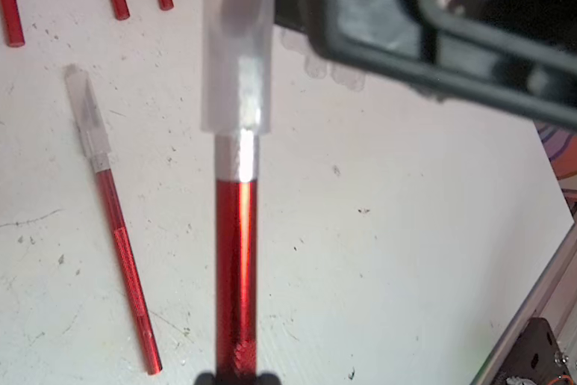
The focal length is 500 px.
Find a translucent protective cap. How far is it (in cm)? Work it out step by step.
Position in the image: (76, 80)
Opposite edges: (75, 65), (102, 171)
Span in pixels = √((102 − 75)² + (171 − 65)²) = 109 px
Real span ≈ 5.1 cm
Depth = focal length × real span ÷ span in pixels = 500 × 5.1 ÷ 109 = 23.4 cm
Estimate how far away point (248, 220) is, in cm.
8.8
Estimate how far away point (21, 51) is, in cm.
24.3
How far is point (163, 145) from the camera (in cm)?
27.6
